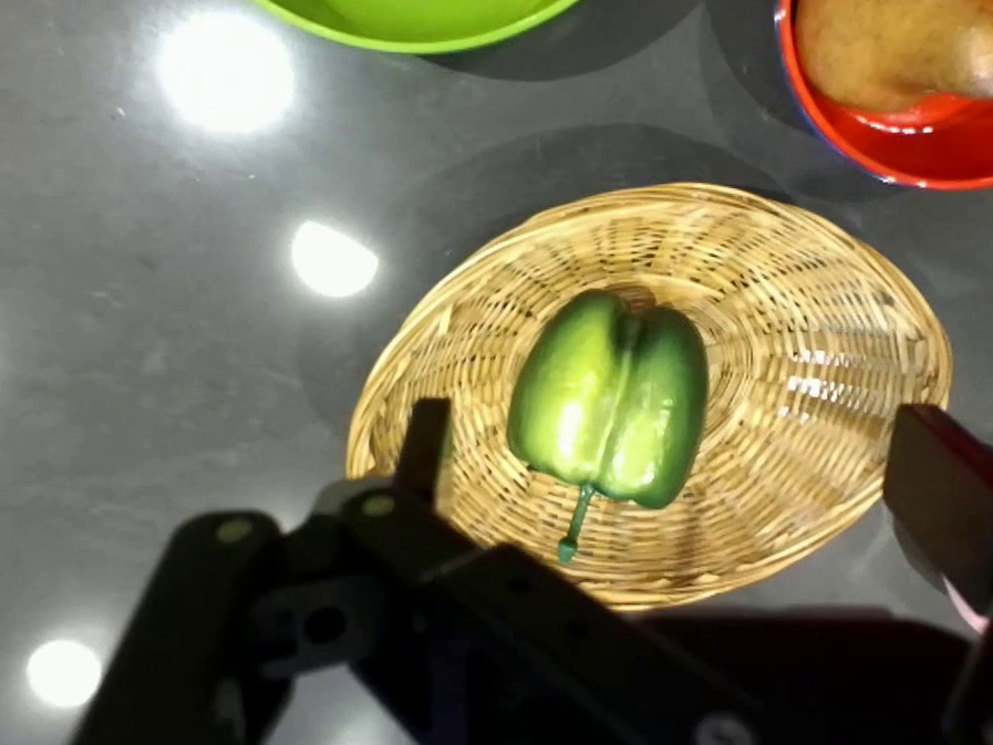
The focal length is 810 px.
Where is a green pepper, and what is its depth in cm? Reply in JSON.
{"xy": [610, 386], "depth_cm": 31.1}
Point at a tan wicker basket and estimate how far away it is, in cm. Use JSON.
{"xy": [821, 333], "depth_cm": 35.5}
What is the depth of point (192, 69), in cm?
35.1
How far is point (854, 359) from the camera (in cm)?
34.6
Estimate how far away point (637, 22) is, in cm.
34.8
